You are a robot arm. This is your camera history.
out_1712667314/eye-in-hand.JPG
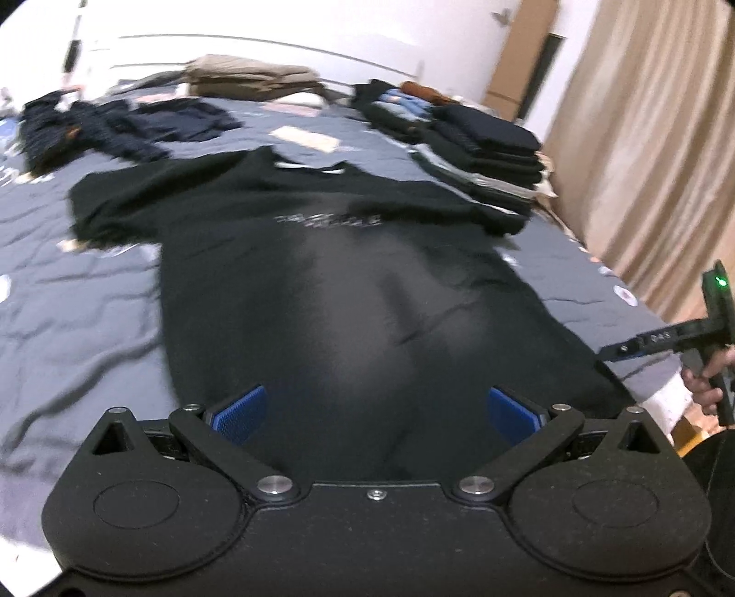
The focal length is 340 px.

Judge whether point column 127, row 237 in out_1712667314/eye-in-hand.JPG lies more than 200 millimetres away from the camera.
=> Yes.
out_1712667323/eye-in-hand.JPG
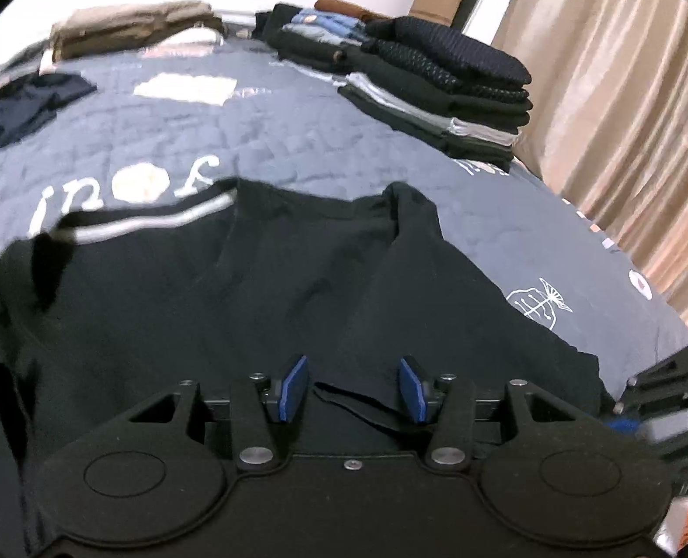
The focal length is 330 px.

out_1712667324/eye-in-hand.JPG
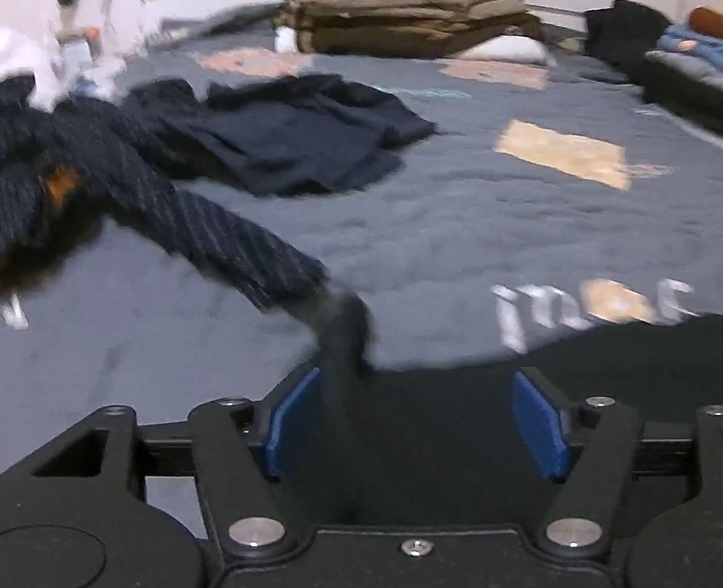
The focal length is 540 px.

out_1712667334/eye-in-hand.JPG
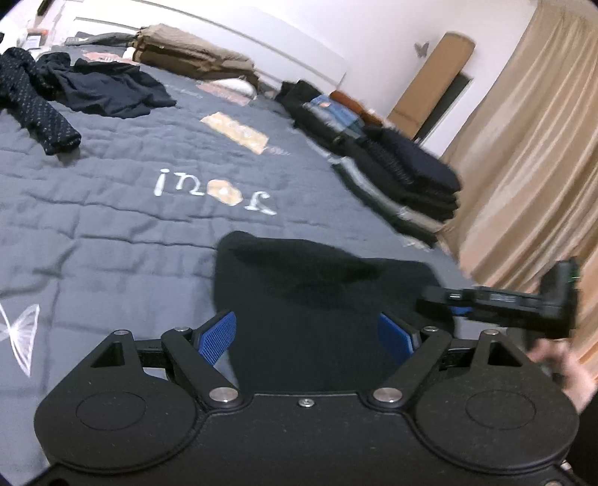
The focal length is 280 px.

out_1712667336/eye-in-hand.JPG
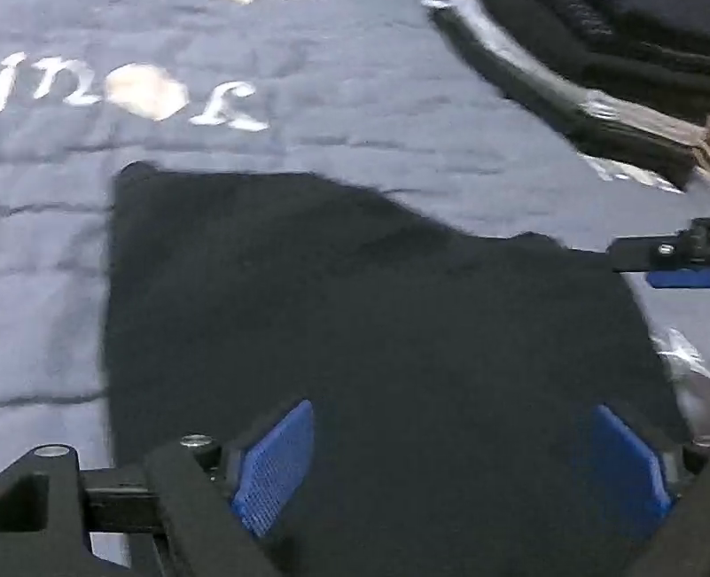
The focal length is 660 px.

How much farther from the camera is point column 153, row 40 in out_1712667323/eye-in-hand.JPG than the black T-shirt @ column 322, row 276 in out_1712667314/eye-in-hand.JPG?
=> 410 millimetres.
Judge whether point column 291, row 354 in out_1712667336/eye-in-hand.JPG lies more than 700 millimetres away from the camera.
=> No.
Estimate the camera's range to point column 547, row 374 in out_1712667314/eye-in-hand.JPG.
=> About 332 millimetres.
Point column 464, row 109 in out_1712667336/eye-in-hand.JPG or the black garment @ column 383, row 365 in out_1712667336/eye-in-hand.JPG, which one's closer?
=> The black garment @ column 383, row 365 in out_1712667336/eye-in-hand.JPG.
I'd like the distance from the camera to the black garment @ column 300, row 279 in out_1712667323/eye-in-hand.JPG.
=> About 206 millimetres.
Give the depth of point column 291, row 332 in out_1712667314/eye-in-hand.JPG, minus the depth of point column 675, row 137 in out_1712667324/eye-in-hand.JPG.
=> -585 millimetres.
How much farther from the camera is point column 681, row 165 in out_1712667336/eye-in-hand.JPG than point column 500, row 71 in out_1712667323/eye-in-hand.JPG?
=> 337 millimetres.
